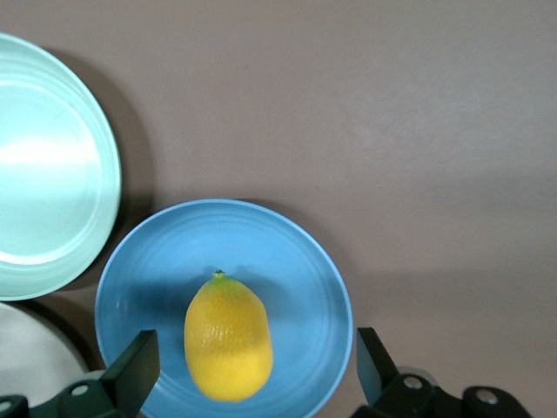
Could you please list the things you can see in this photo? There is a lemon, a blue plate, a mint green plate, part of a round whitish dish, and two dark gripper fingers.
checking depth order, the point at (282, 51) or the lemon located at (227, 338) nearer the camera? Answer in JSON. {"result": "lemon located at (227, 338)"}
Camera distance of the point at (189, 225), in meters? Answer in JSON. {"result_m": 0.253}
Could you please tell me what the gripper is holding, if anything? The gripper is open and isn't holding anything.
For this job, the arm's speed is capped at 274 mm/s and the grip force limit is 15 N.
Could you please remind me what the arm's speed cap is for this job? The arm's speed is capped at 274 mm/s.
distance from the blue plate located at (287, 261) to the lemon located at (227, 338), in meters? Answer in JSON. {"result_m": 0.072}
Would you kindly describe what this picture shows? The picture looks down on a yellow lemon on a blue plate, with a mint green plate and part of a whitish round dish at the left, and dark gripper fingers at the bottom.
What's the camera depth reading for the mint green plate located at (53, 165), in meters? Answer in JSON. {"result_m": 0.260}
